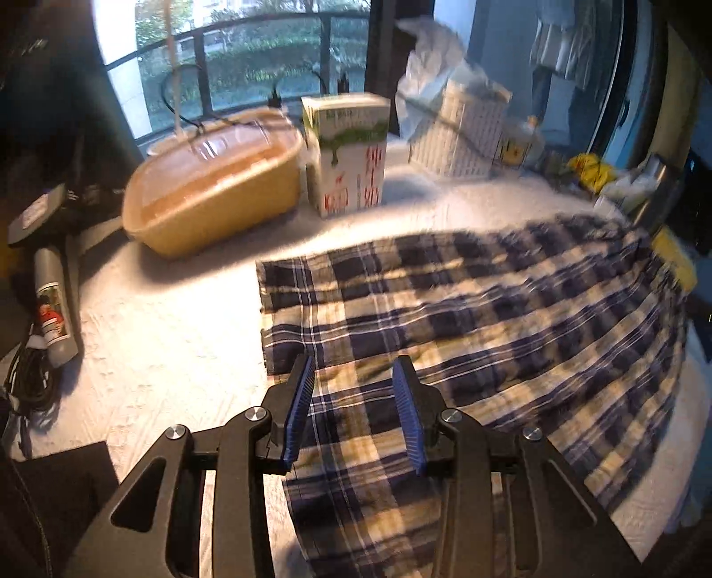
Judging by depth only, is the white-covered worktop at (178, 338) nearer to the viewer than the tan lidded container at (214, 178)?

Yes

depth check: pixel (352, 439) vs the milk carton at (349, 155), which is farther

The milk carton at (349, 155)

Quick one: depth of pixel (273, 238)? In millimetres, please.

236 mm

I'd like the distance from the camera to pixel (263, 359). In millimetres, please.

161 mm

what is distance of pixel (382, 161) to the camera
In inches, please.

9.0 in

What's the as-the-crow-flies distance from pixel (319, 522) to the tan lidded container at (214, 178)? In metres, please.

0.250 m

